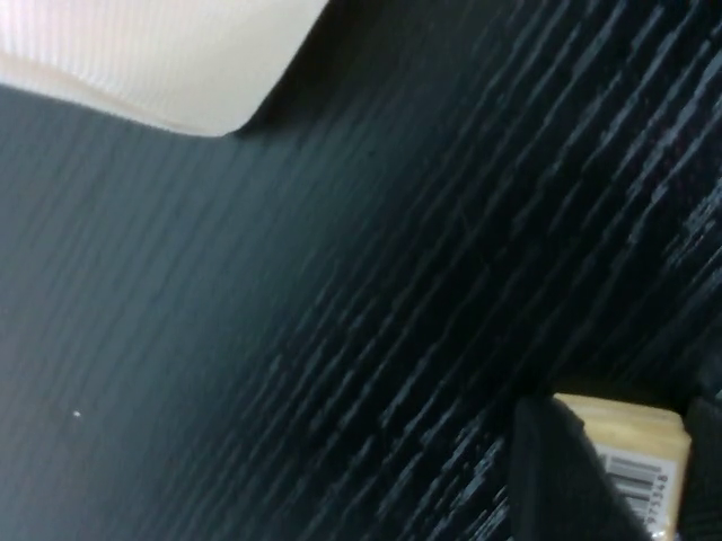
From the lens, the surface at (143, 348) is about 0.158 m away.
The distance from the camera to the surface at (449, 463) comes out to 0.139 m.
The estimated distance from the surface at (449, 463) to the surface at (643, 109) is 0.077 m.
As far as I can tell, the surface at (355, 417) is 0.143 m from the camera.
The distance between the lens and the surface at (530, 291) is 0.130 m.
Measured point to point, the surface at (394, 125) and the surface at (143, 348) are 0.077 m apart.
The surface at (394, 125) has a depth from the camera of 0.132 m.
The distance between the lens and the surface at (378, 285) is 0.137 m.
